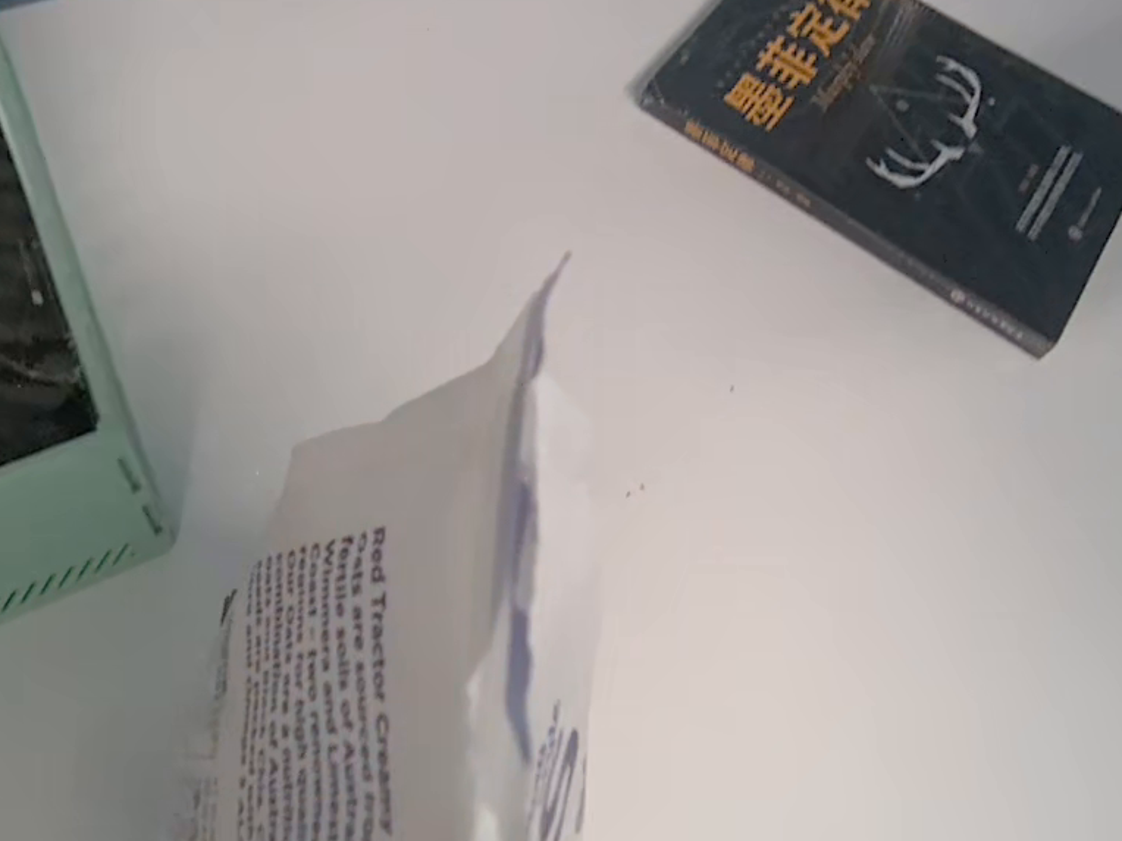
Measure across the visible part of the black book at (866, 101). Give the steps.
True size: about 20.7 cm
Edges: (714, 6), (1102, 249)
Size in pixels = sqrt((1102 - 714)^2 + (249 - 6)^2) = 458 px
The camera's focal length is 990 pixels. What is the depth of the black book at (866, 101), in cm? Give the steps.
Distance from the camera = focal length * true size / size in pixels = 990 * 20.7 / 458 = 44.7 cm
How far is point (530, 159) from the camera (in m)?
0.458
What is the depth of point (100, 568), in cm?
34.3
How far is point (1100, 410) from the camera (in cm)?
41.5
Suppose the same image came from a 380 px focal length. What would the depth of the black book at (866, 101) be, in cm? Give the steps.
Distance from the camera = focal length * true size / size in pixels = 380 * 20.7 / 458 = 17.2 cm
